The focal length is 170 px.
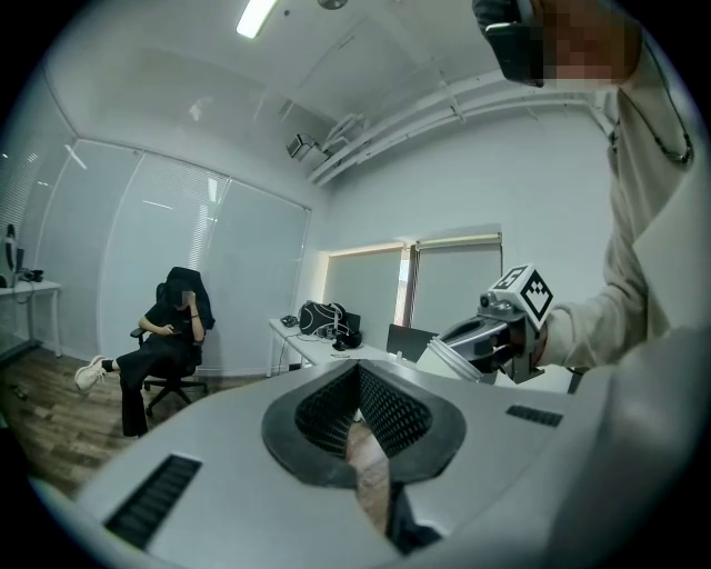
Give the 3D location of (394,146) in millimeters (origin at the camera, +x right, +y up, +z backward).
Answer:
(446, 1725, -1746)

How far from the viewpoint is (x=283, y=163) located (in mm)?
1998

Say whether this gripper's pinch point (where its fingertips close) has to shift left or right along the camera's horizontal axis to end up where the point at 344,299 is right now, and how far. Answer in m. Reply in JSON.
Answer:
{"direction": "left", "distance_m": 0.188}

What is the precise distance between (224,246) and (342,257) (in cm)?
146.2

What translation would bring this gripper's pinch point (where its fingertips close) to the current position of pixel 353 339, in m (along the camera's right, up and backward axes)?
(-0.055, -0.421, -1.236)

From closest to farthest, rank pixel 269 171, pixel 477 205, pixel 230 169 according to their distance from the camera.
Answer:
pixel 477 205 < pixel 230 169 < pixel 269 171

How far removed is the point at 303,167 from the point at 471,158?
7.411 feet

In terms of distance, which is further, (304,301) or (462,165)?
(304,301)

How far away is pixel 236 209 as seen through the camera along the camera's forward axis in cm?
163.7

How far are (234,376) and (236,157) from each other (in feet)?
8.909

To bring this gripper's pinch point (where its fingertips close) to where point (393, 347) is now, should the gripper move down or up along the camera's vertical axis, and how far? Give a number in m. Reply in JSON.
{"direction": "down", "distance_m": 0.444}

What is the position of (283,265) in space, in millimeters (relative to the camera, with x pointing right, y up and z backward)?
(-1003, 232, -2099)

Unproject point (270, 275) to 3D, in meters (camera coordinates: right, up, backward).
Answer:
(-1.132, 0.095, -1.979)

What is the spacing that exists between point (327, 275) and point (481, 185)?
2.112 meters

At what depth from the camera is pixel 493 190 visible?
925mm

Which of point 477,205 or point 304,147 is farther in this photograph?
point 304,147

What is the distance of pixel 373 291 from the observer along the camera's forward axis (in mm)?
1741

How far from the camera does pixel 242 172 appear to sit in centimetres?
163.0

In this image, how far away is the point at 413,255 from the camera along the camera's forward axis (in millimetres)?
1521

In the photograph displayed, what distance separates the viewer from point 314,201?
7.794 ft

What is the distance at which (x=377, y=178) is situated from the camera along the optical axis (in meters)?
1.859

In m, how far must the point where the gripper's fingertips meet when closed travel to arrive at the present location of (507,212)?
1.323

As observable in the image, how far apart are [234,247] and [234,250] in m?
0.040

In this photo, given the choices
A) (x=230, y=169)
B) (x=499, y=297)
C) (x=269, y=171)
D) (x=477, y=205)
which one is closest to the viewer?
(x=499, y=297)

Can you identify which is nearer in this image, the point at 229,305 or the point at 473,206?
the point at 473,206

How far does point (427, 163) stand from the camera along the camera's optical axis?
1.377 metres

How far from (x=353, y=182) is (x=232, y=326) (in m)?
2.457
